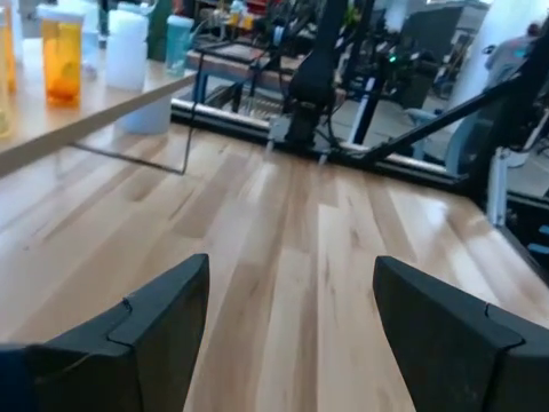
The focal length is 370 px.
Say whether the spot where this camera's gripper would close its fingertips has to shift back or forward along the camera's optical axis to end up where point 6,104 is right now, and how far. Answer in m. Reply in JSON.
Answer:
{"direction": "forward", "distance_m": 0.079}

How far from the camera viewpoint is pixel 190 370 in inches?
3.40

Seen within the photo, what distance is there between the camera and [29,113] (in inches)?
8.83

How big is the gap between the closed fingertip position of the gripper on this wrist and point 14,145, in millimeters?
167

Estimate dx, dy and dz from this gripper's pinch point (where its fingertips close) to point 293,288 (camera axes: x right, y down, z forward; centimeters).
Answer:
(1.1, 6.3, 26.1)

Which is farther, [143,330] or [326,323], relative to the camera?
[326,323]

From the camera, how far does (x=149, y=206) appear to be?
17.42 inches

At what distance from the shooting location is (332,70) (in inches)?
26.84

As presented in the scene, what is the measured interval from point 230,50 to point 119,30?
192.0 cm

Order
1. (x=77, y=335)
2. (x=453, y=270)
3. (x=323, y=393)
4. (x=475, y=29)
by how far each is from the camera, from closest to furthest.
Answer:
(x=77, y=335)
(x=323, y=393)
(x=453, y=270)
(x=475, y=29)

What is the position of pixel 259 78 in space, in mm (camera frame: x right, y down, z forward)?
(-72, -588, 1712)

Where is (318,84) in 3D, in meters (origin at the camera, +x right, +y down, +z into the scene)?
(0.081, -0.226, 0.690)

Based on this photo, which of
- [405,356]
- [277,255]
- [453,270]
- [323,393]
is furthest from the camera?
[453,270]

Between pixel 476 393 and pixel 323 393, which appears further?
pixel 323 393

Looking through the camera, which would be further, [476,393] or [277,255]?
[277,255]

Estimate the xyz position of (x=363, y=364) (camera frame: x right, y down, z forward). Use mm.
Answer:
(73, 130, 304)

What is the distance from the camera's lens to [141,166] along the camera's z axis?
1.757 feet

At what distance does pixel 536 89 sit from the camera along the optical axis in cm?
64.7

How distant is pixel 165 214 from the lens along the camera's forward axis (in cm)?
43.5

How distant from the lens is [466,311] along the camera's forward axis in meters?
0.073

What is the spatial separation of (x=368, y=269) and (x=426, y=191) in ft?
1.189

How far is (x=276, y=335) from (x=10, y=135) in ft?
0.771

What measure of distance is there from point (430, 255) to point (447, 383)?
18.08 inches

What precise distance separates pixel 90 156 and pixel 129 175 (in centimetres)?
7.6

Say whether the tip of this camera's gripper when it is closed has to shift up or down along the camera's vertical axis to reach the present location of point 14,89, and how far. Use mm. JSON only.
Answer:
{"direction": "up", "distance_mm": 102}

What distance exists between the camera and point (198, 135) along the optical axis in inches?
28.05

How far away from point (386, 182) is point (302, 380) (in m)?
0.516
